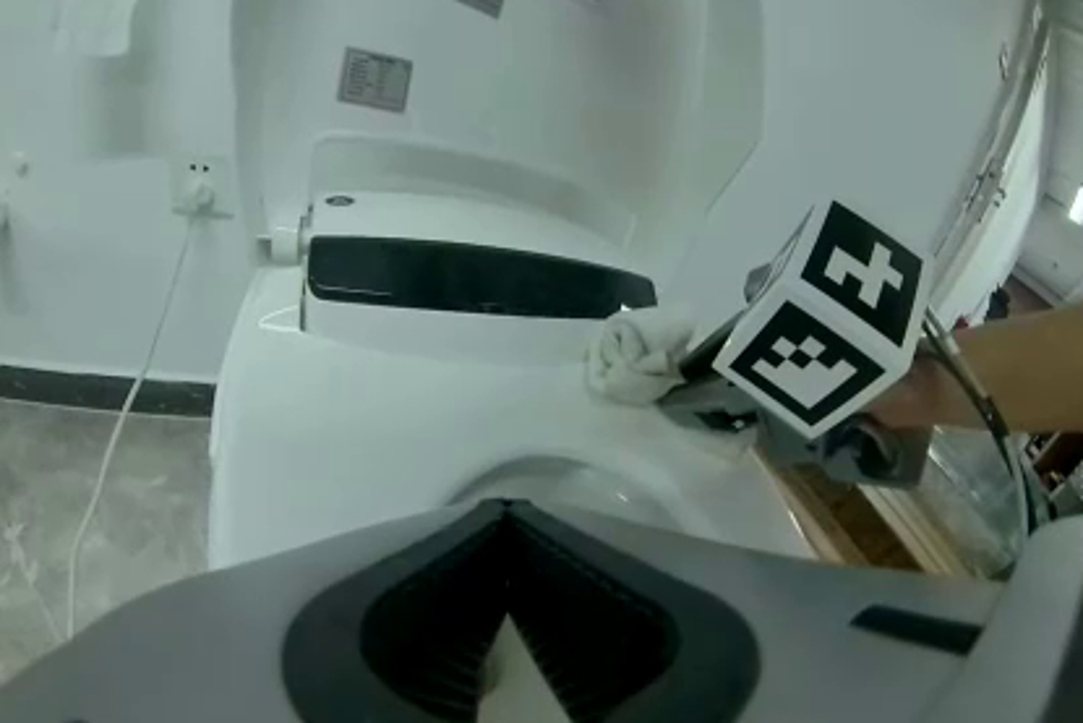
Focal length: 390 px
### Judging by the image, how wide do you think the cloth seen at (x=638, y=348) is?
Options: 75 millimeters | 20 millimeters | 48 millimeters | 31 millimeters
75 millimeters

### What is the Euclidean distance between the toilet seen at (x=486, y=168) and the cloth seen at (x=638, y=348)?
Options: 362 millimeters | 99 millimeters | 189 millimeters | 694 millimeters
189 millimeters

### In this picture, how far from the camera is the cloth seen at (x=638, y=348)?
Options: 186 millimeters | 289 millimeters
289 millimeters

